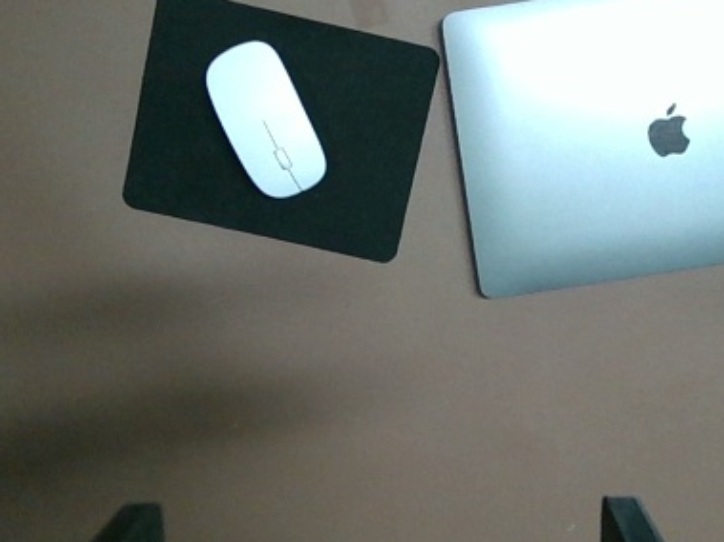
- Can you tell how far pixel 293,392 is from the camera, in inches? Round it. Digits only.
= 23
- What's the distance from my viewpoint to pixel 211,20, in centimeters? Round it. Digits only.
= 54
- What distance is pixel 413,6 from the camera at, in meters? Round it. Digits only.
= 0.52
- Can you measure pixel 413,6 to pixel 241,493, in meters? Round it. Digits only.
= 0.40
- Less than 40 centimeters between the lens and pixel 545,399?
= no
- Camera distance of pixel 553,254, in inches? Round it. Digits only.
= 21
